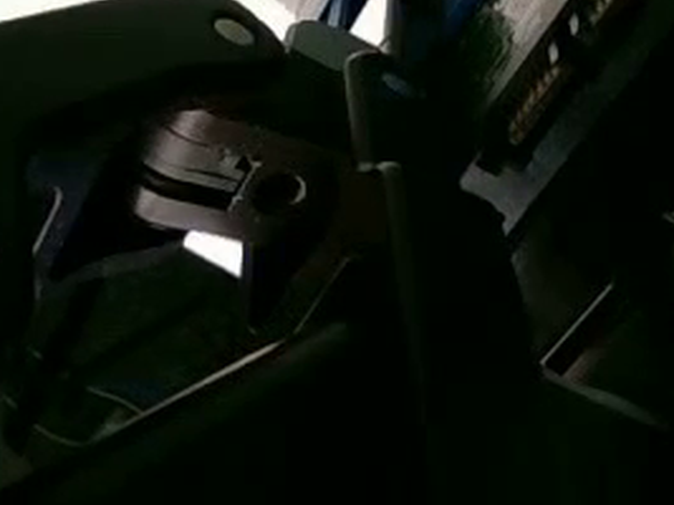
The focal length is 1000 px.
What's the camera's distance to the spot at (41, 112)? Approximately 0.088 m.
Camera distance of the spot at (533, 21)? Approximately 0.126 m.
depth from camera for the spot at (566, 395) Approximately 0.091 m.
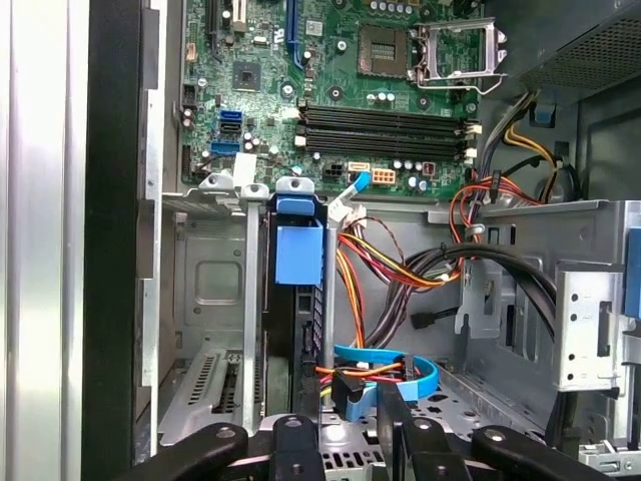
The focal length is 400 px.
What's the camera's distance to the spot at (390, 198)? Approximately 0.347 m.
Camera distance of the spot at (51, 236)? Approximately 0.315 m.
depth from camera for the spot at (465, 294) Approximately 0.305 m.
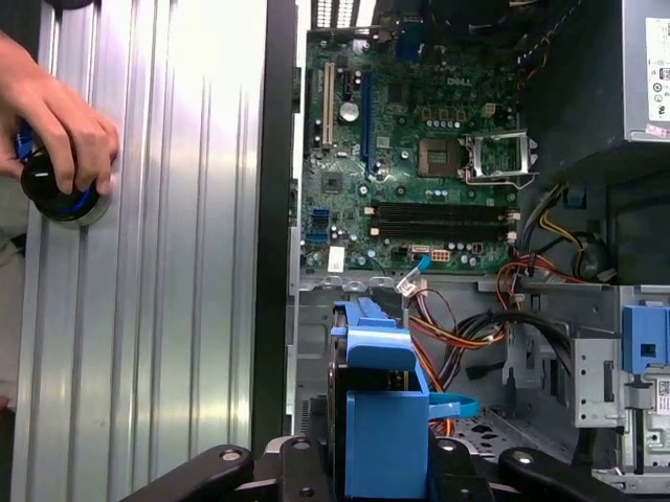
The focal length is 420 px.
What's the camera's distance to the spot at (105, 357)? Approximately 0.420 m.
Camera distance of the spot at (428, 117)? Approximately 0.428 m.
depth from camera for the spot at (503, 172) Approximately 0.422 m.
